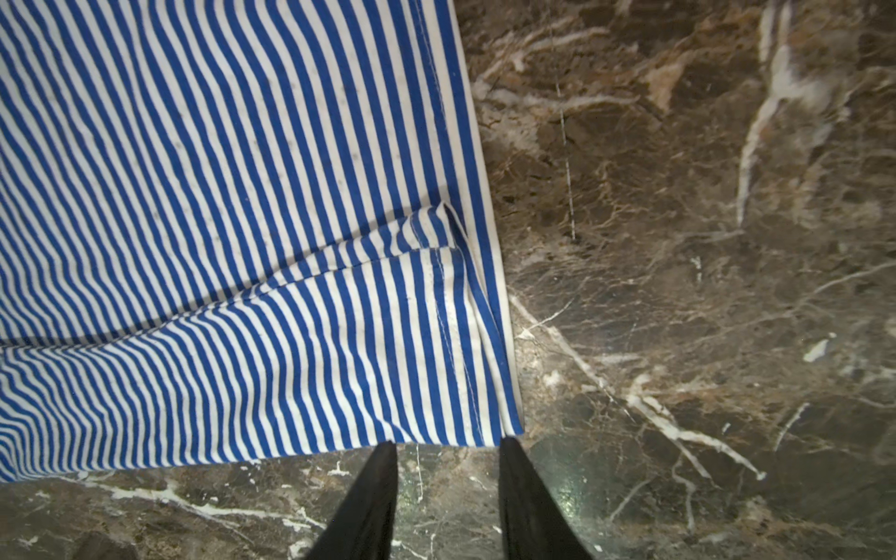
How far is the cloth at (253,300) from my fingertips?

The gap is 12.7 centimeters.

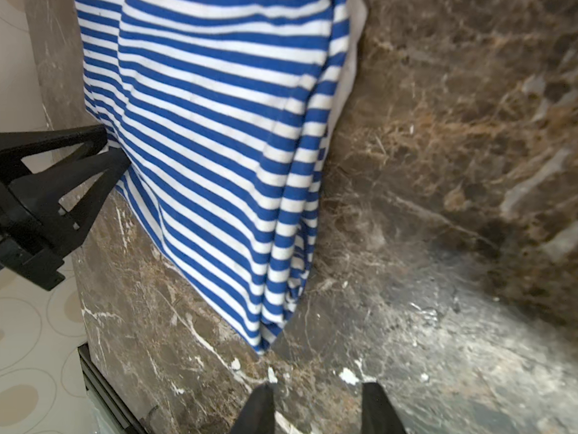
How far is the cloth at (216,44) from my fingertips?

The gap is 14.3 centimeters.

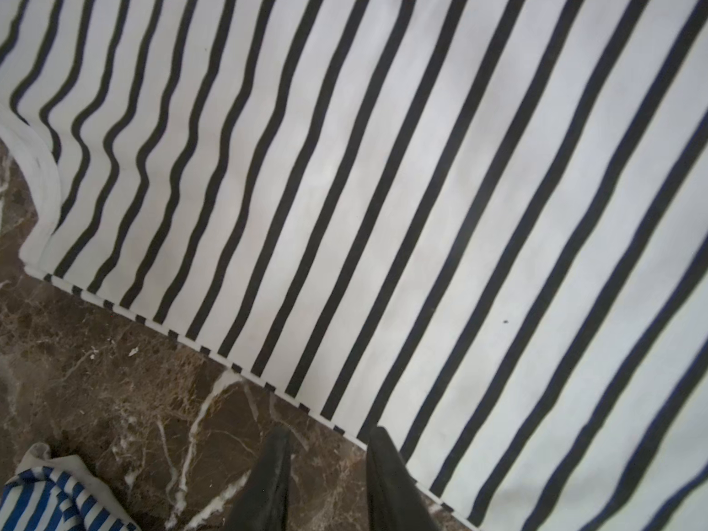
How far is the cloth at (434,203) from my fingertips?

The gap is 9.1 centimeters.

